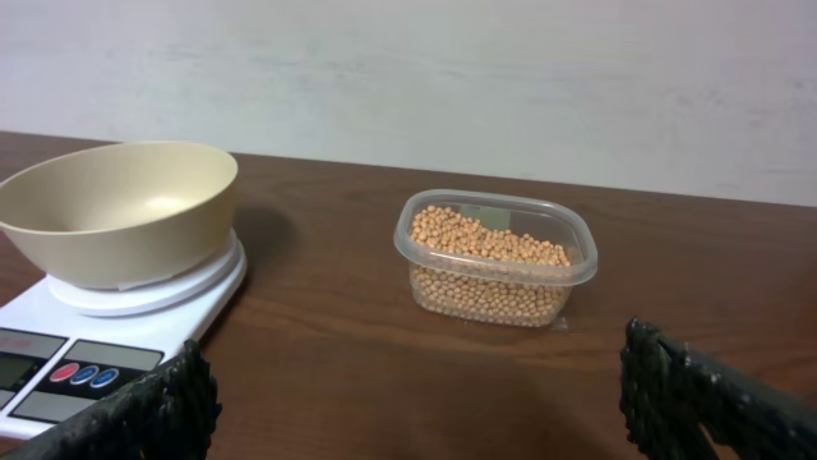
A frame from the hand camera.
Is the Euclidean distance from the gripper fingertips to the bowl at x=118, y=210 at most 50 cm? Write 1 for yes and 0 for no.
1
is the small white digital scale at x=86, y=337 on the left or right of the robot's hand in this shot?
Left.
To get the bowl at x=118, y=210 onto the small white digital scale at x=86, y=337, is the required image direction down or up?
Down.
